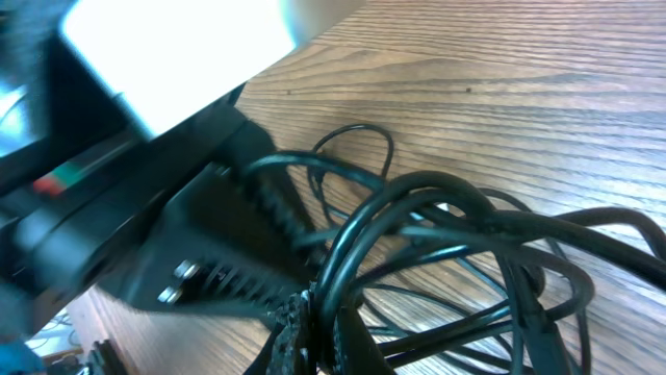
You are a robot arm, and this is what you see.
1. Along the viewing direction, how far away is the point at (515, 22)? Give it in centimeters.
25.7 cm
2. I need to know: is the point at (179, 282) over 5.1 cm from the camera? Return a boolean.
true
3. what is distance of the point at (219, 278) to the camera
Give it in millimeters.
115 mm
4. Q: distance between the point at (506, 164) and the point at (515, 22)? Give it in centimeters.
11.3 cm
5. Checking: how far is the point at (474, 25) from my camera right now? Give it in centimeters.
27.7 cm
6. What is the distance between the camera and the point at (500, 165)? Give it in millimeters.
243 mm
